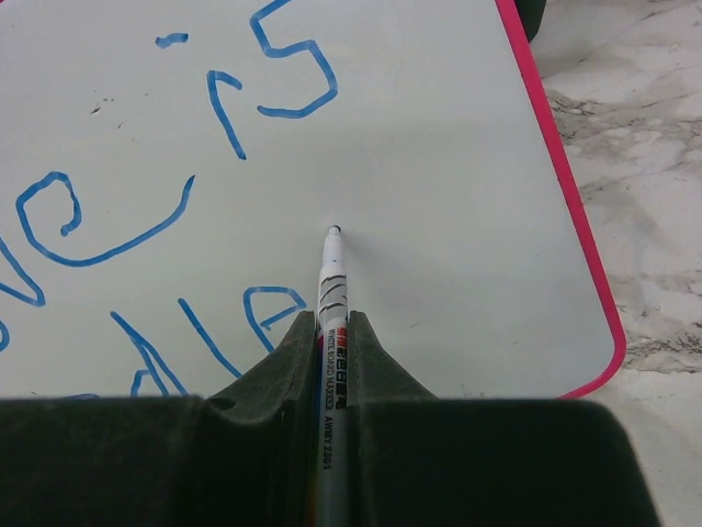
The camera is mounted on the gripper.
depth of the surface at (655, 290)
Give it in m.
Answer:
Estimated at 0.251 m.
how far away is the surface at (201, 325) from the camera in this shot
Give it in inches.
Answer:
I'd estimate 7.9 in.
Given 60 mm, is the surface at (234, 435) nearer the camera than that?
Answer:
Yes
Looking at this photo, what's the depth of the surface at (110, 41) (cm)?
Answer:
It's about 15.2 cm away.
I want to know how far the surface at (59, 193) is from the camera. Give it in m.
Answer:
Its depth is about 0.172 m.
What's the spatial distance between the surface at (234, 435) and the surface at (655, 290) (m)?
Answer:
roughly 0.282 m
